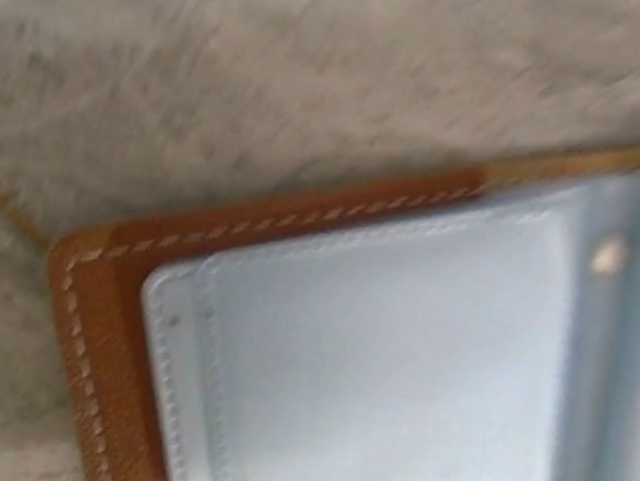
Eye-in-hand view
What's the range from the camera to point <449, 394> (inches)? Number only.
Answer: 4.4
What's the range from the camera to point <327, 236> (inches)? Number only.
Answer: 4.0
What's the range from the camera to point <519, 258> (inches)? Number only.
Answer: 4.2
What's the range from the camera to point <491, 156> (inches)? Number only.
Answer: 4.3
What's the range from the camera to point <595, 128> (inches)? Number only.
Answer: 4.5
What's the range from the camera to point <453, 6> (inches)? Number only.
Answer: 4.0
